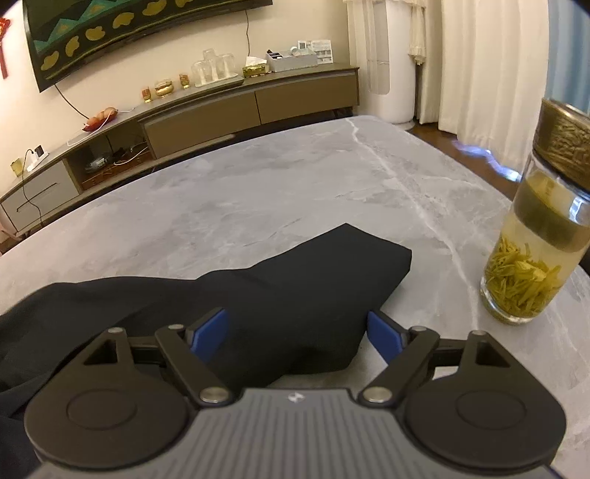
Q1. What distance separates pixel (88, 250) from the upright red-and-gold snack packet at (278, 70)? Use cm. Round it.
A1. Not visible.

Q2. Does the photo show a TV cabinet? (yes/no)
A2. Yes.

